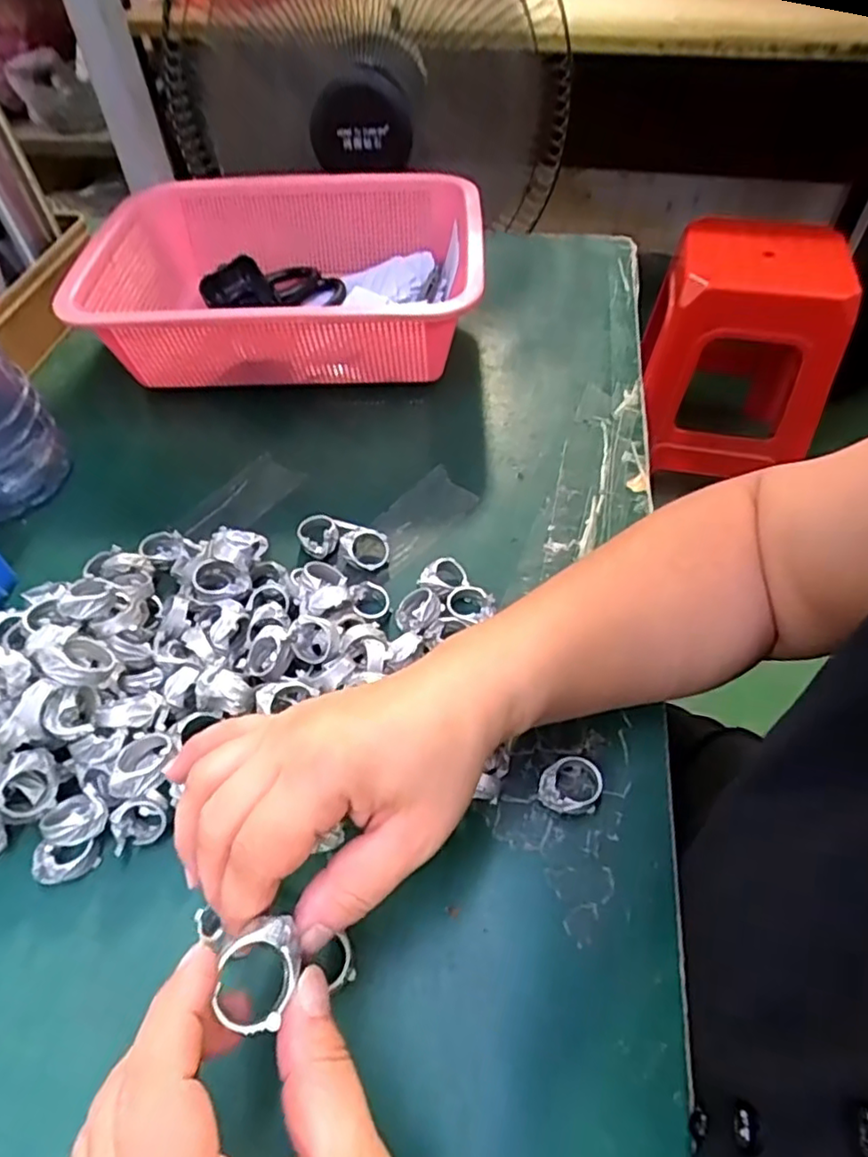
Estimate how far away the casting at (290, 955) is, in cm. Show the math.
Edge pixels: (259, 918), (258, 1034)
True size ≈ 3.6 cm
Apparent size = sqrt((259 - 258)^2 + (1034 - 918)^2) = 116 px
Focal length ≈ 640 px
Depth = focal length * true size / apparent size = 640 * 3.6 / 116 = 19.9 cm
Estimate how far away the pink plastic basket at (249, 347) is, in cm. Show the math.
Edge pixels: (56, 290), (485, 282)
True size ≈ 34.8 cm
Apparent size = sqrt((485 - 56)^2 + (290 - 282)^2) = 429 px
Depth = focal length * true size / apparent size = 640 * 34.8 / 429 = 51.9 cm
